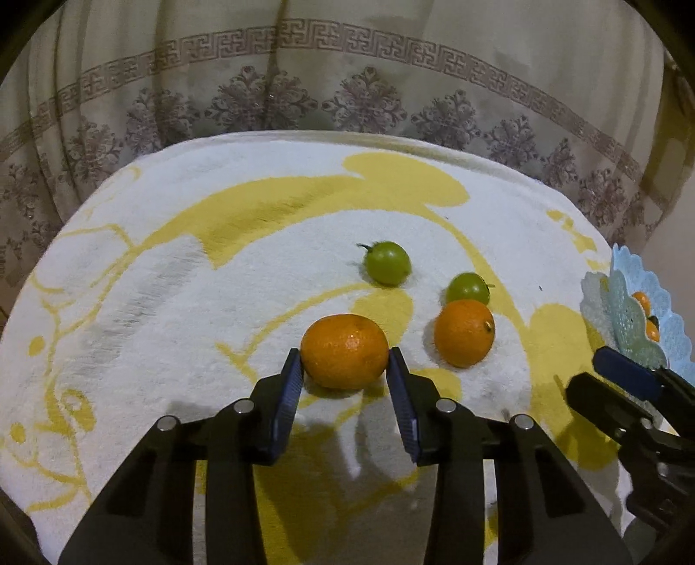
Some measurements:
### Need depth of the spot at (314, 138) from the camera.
Roughly 329 mm.

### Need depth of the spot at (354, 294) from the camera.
Roughly 172 mm.

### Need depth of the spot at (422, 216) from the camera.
Roughly 236 mm.

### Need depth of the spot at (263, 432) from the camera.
Roughly 69 mm.

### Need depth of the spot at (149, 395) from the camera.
Roughly 105 mm.

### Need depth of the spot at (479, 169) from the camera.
Roughly 344 mm.

